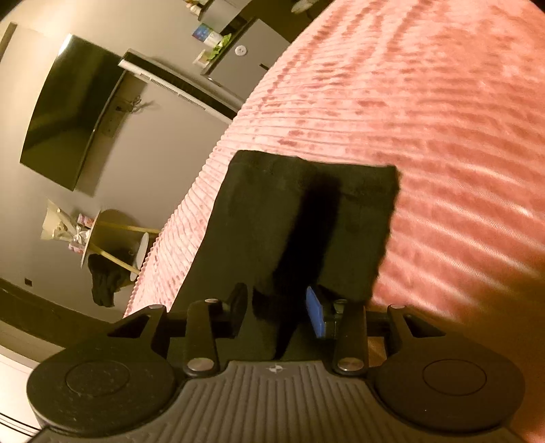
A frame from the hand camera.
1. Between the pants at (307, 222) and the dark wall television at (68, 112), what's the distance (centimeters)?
185
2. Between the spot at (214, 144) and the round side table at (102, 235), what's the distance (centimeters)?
110
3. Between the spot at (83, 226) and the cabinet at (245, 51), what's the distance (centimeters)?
151
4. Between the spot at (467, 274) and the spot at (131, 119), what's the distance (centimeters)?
187
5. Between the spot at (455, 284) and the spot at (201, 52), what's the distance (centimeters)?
162
